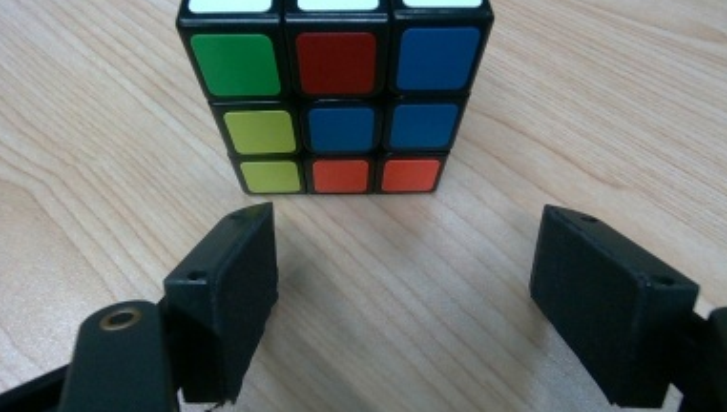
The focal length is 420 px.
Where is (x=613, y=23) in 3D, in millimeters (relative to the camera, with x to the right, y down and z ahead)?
(98, -71, 163)

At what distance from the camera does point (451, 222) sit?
0.115 m

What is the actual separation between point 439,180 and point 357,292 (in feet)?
0.138

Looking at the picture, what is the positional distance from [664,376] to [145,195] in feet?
0.408

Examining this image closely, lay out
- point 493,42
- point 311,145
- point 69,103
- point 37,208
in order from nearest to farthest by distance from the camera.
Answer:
point 311,145 < point 37,208 < point 69,103 < point 493,42

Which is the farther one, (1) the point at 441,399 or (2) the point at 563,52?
(2) the point at 563,52

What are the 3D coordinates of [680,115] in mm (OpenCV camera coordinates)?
(106, -30, 138)

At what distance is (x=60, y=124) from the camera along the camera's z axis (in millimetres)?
129

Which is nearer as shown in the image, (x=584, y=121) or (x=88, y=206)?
(x=88, y=206)

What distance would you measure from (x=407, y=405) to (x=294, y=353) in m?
0.028

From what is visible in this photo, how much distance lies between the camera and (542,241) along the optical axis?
0.289 ft

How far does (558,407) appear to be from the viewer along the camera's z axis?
91 millimetres

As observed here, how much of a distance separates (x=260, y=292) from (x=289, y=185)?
0.040m

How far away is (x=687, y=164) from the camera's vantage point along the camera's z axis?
0.128 m

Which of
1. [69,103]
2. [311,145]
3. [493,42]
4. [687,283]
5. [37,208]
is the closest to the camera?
[687,283]

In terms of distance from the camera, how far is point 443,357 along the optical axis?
0.315ft

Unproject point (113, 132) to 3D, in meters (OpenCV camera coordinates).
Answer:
(-0.077, -0.023, 0.128)

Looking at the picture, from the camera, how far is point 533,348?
98 millimetres

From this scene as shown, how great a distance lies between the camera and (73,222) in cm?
11.2

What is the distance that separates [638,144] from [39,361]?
175mm

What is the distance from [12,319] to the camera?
98 millimetres

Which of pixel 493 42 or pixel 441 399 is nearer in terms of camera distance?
pixel 441 399
